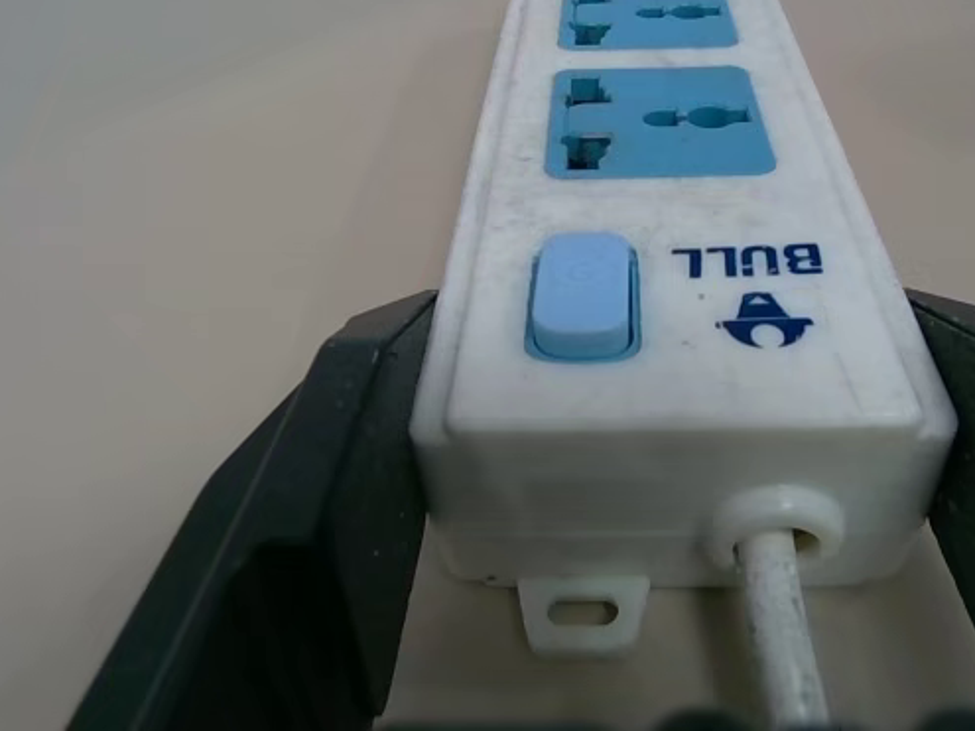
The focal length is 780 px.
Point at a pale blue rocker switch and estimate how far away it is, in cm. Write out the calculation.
Location: (585, 292)
Edges: (530, 297), (637, 297)
Apparent span = 637 - 530 = 107 px
Real span ≈ 1.1 cm
Depth = focal length · real span / apparent span = 780 · 1.1 / 107 = 8.0 cm
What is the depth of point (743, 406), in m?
0.076
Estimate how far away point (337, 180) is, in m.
0.166
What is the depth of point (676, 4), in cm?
14.9
